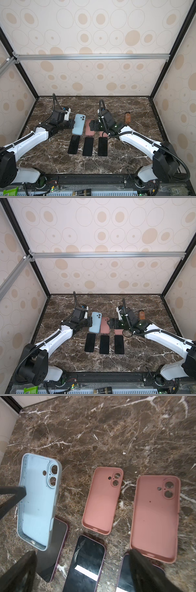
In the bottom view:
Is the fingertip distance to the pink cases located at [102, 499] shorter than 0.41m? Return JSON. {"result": true}
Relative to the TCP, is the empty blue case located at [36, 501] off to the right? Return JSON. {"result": false}
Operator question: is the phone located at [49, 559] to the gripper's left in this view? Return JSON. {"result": true}
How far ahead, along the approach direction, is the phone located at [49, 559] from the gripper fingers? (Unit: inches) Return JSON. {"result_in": 5.0}
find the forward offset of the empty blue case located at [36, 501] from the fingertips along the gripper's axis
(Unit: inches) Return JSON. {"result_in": 4.1}
